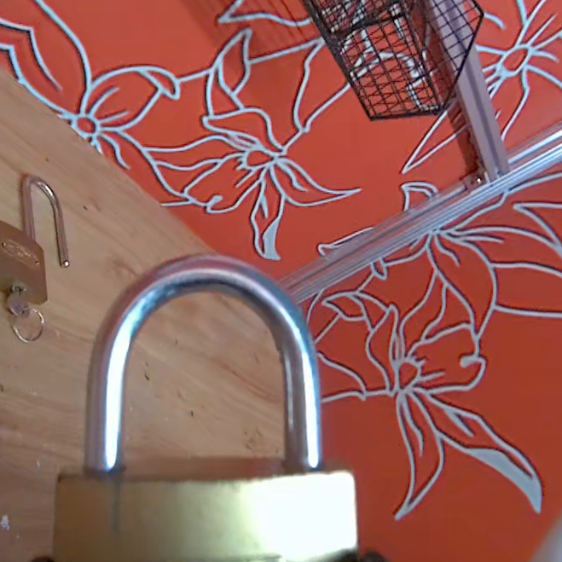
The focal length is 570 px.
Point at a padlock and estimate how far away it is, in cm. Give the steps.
Location: (200, 550)
Edge pixels: (54, 518), (356, 518)
Size in pixels = 356 − 54 = 302 px
Actual size ≈ 4.7 cm
Distance = focal length × actual size ÷ size in pixels = 570 × 4.7 ÷ 302 = 8.9 cm
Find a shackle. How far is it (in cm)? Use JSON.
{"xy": [212, 273], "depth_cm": 10.0}
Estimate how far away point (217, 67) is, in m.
0.640
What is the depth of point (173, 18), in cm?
58.7
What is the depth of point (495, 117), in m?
0.743
